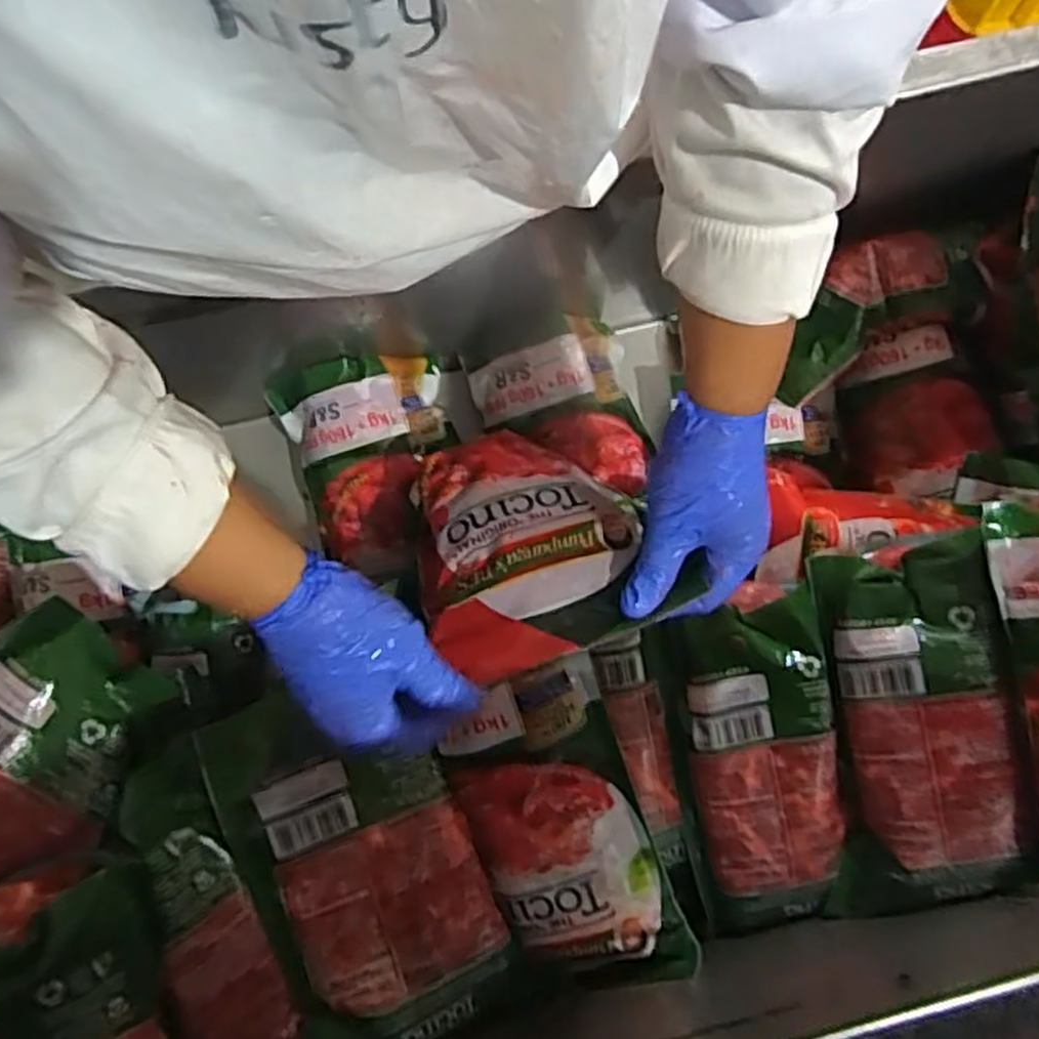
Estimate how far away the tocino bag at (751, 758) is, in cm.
50.0
